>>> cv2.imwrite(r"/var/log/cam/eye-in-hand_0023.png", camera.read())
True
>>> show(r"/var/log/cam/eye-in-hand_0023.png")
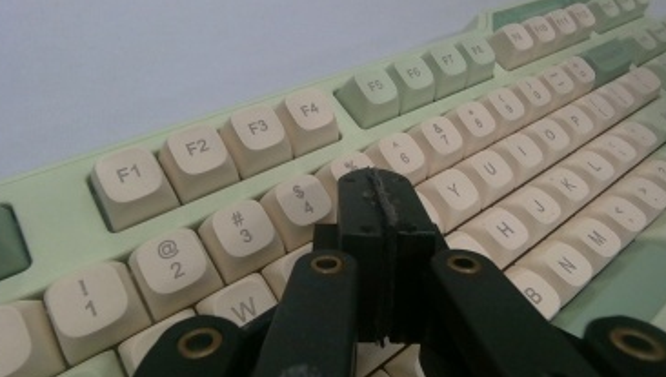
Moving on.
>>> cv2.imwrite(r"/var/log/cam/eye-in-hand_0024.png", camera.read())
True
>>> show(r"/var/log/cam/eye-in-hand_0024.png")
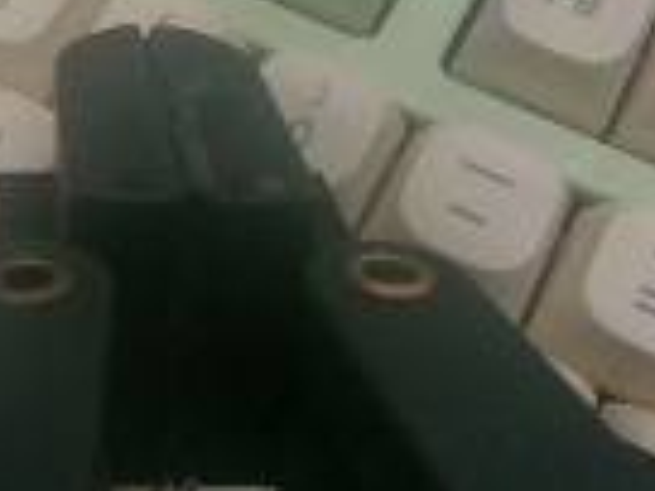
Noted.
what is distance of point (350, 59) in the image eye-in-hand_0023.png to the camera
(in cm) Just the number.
21.3

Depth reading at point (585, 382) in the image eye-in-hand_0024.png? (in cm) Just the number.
11.2

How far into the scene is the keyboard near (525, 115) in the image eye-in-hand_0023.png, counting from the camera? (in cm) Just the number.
15.6

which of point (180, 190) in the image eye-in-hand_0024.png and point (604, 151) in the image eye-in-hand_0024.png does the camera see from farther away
point (604, 151) in the image eye-in-hand_0024.png

